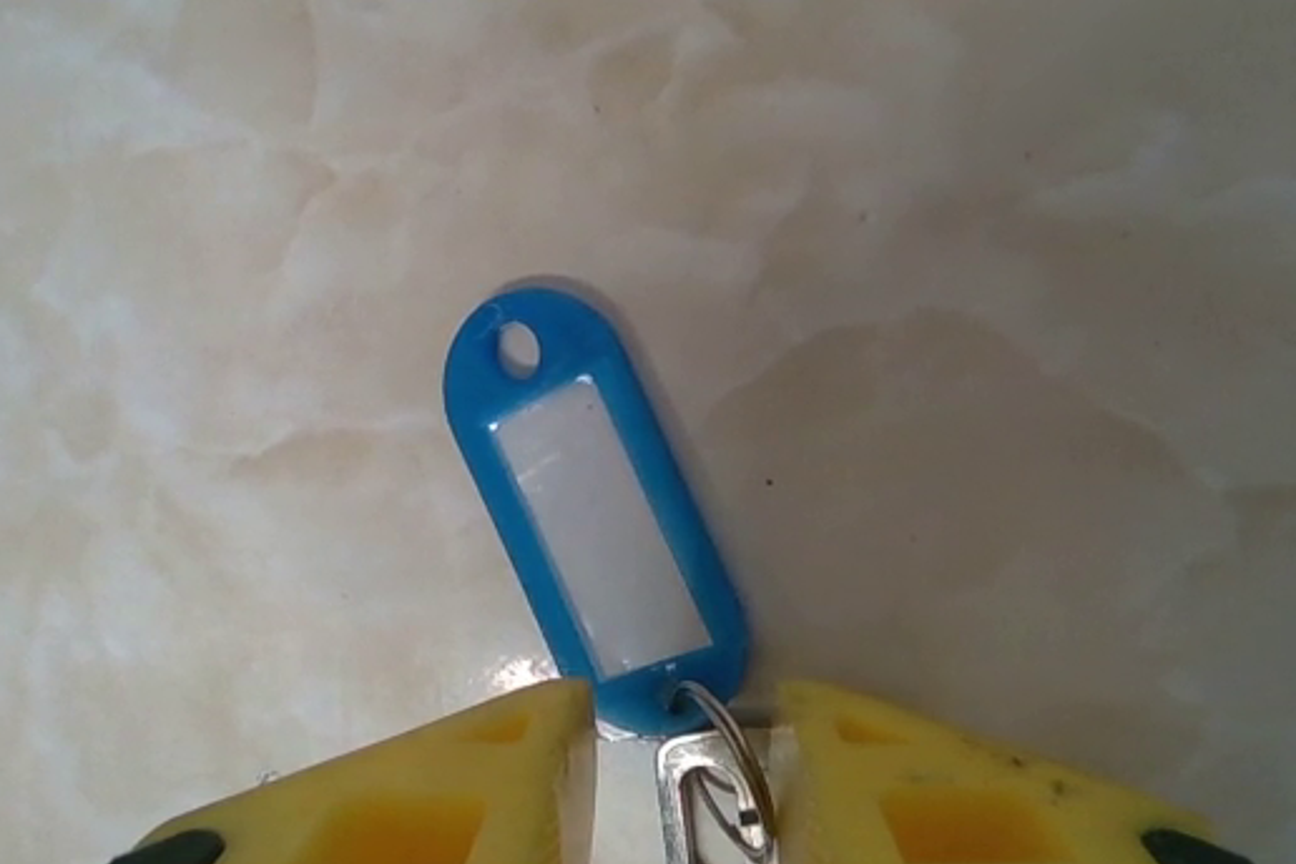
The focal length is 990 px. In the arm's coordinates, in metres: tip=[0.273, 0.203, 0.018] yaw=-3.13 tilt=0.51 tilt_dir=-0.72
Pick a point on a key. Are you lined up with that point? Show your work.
Key: pixel (606, 521)
Going straight down, the gripper lands at: (714, 692)
Error right in the image ≈ -0.013 m
Error up in the image ≈ 0.016 m
Image right, in the arm's axes = (cos(yaw), sin(yaw)) = (cos(-3.13), sin(-3.13)) = (-1.000, -0.012)
Image up, in the arm's axes = (-sin(yaw), cos(yaw)) = (0.012, -1.000)
Move = error right × image right + error up × image up = -0.013 × (-1.000, -0.012) + 0.016 × (0.012, -1.000) = (0.013, -0.016) m
Goal = tip + move = (0.273, 0.203) + (0.013, -0.016) = (0.286, 0.187) m
Length of the move = √(0.013² + (-0.016)²) = 0.021 m
Lined up (within 0.02 m)? 0.021 ≥ 0.02, so no
